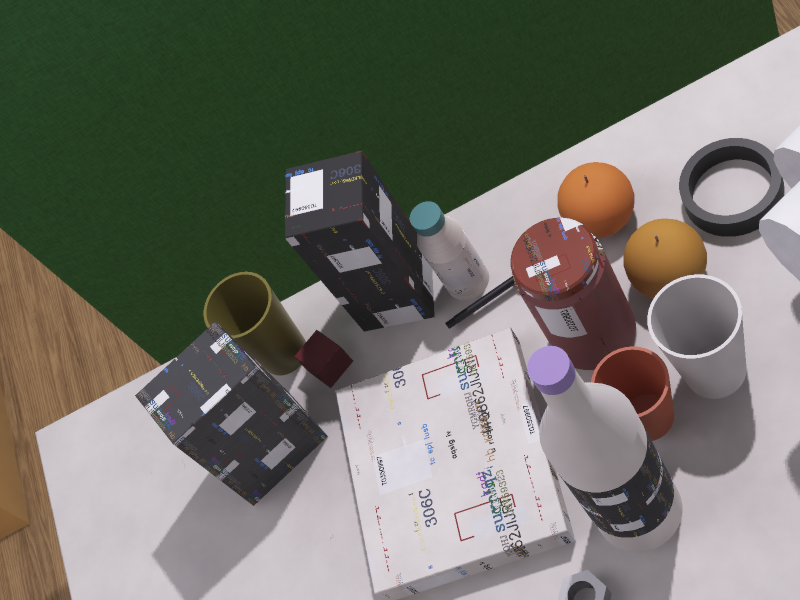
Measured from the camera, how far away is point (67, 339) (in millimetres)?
2620

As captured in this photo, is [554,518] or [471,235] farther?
[471,235]

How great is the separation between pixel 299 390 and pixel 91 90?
1.514ft

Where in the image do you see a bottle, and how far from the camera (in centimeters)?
(604, 455), 101.9 centimeters

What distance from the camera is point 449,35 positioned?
170.6 centimetres

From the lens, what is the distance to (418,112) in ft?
5.894

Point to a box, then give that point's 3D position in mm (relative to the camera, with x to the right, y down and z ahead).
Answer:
[451, 467], at (46, 151, 1248)

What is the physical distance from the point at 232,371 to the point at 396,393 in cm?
17.0

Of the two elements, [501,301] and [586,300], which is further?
[501,301]

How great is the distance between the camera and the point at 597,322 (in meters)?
1.202

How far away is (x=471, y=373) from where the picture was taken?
1.286m

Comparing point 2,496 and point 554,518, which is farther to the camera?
point 2,496

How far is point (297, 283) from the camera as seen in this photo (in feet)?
6.543

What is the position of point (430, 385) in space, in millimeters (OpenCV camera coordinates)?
(29, 80, 1295)

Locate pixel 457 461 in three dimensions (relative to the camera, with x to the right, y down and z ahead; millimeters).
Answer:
(52, 146, 1249)

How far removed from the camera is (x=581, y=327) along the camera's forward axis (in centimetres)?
120.0

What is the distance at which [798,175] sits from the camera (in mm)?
1138

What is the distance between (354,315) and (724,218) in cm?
36.5

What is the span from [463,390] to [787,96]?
0.427 metres
